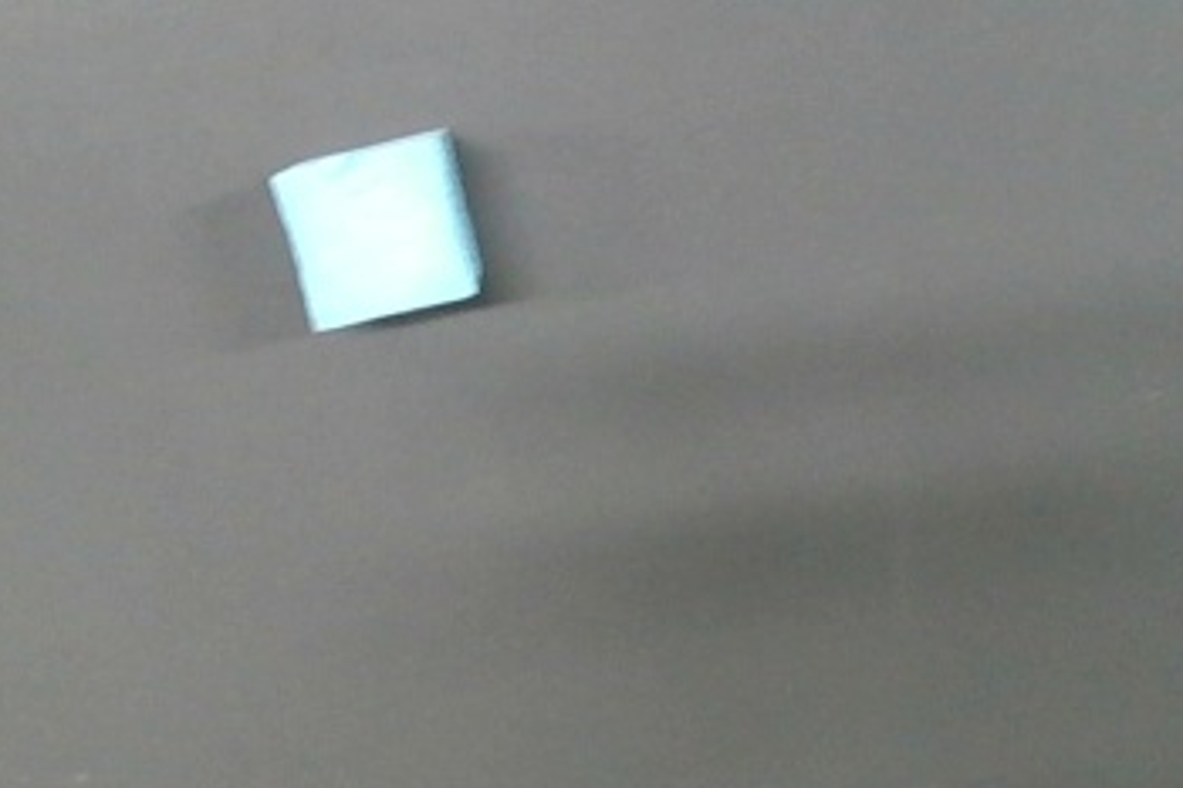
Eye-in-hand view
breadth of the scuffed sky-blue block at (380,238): 6.4cm
